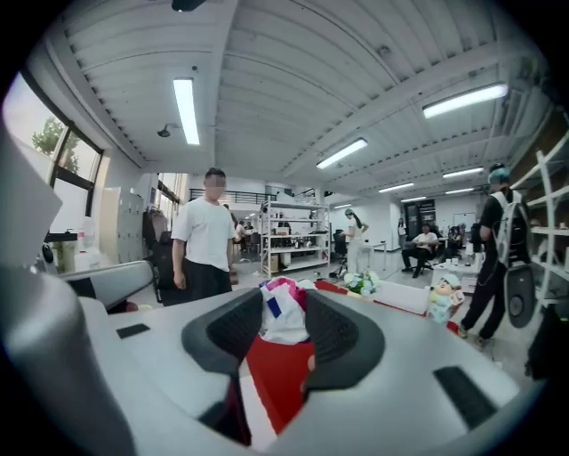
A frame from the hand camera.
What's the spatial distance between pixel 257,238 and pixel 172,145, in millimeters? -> Roughly 3633 millimeters.
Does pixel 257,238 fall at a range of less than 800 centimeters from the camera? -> yes
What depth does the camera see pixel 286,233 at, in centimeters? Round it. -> It's about 344 centimeters away.
